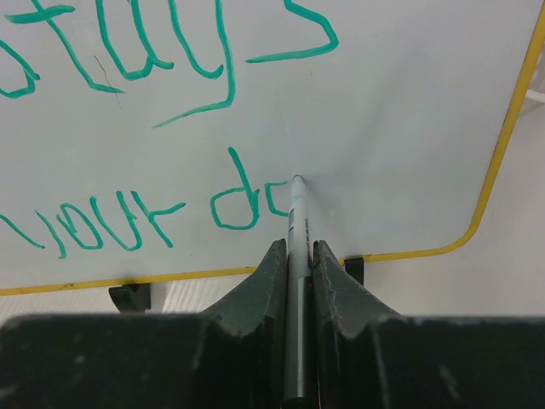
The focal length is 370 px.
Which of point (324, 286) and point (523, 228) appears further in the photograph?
point (523, 228)

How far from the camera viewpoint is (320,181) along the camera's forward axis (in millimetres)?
204

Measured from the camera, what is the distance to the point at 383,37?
0.501 feet

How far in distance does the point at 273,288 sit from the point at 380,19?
12.0cm

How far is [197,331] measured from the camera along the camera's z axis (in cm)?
3.7

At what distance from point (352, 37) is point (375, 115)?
4.0 centimetres

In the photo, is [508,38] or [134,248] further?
[134,248]

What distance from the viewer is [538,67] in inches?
9.10

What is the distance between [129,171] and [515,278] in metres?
0.282

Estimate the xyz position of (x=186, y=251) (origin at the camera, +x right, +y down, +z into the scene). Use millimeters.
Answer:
(-54, 30, 242)

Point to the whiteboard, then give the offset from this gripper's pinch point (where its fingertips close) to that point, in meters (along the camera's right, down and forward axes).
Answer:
(404, 102), offset (0.052, -0.066, 0.023)

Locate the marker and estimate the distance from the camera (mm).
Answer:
(296, 214), 164 mm

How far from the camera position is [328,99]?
17.2cm

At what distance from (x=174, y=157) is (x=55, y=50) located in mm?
66

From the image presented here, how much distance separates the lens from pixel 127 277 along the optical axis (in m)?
0.259

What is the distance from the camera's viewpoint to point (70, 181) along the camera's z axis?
0.673 ft

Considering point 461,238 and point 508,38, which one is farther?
point 461,238

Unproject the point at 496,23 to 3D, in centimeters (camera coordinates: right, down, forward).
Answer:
(9.5, -7.7, 14.7)

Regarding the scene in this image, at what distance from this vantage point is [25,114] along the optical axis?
0.590 feet
